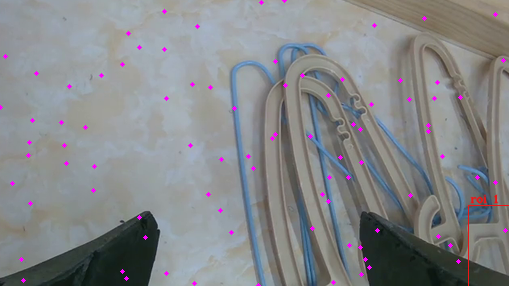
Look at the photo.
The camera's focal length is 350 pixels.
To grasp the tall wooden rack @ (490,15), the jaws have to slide right.
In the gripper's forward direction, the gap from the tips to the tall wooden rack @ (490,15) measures 11.8 inches.
